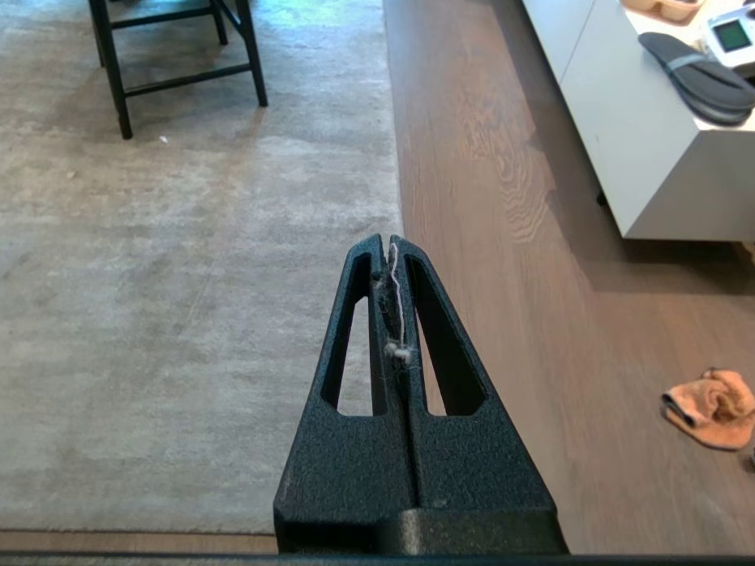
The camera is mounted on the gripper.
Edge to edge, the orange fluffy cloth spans 142mm.
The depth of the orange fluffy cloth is 1014mm.
